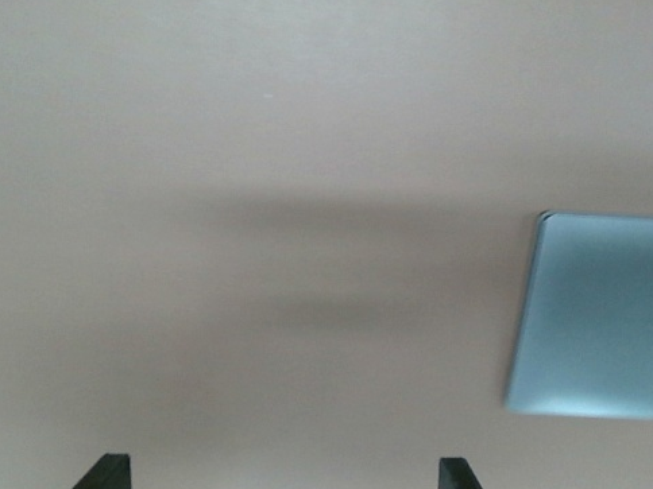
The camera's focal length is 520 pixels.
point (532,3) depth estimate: 0.435 meters.
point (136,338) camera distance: 0.504 meters.
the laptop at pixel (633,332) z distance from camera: 0.507 meters.
